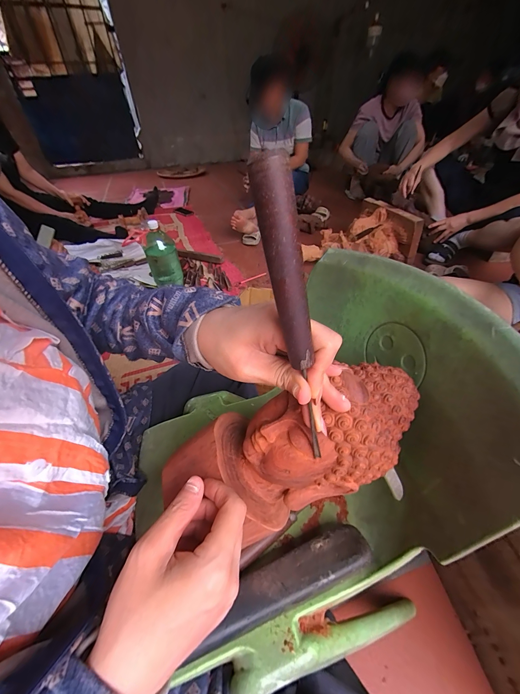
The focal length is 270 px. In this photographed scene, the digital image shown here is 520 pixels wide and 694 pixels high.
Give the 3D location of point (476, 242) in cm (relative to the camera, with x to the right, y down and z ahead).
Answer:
(85.2, -41.3, 108.1)

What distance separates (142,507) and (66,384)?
208mm

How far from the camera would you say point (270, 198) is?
0.121 metres

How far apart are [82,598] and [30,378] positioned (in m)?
0.186

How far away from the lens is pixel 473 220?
116.1cm

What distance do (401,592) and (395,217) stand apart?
4.053ft

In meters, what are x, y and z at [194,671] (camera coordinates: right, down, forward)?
(-0.055, 0.271, 0.230)

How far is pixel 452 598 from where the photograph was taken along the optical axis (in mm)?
440

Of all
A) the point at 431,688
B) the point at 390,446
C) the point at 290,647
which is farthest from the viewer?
the point at 431,688

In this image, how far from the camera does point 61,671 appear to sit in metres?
0.145

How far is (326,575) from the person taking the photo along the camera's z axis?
0.260 meters

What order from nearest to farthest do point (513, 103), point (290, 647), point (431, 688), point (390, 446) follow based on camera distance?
point (390, 446)
point (290, 647)
point (431, 688)
point (513, 103)

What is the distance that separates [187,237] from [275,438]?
4.962 feet

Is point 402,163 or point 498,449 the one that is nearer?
point 498,449

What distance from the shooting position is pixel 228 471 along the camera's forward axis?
0.243 meters

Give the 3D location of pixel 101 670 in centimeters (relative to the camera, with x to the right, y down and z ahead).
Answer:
(-8.4, 17.2, 14.6)

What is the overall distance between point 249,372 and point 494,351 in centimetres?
16.8

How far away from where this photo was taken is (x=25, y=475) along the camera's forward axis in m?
0.176

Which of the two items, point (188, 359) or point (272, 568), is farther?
point (272, 568)

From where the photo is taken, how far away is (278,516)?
0.262 meters

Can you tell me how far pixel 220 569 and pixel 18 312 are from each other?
0.219 metres

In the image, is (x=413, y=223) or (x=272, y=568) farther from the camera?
(x=413, y=223)

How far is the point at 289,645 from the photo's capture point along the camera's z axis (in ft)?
0.788
